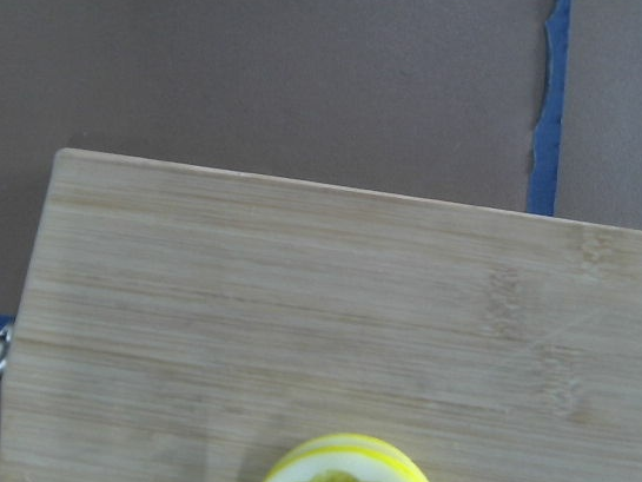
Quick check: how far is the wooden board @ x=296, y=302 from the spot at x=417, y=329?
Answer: 42 millimetres
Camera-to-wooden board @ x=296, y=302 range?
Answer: 185 millimetres
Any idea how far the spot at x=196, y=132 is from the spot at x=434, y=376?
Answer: 122 millimetres
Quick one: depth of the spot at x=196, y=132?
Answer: 204 millimetres
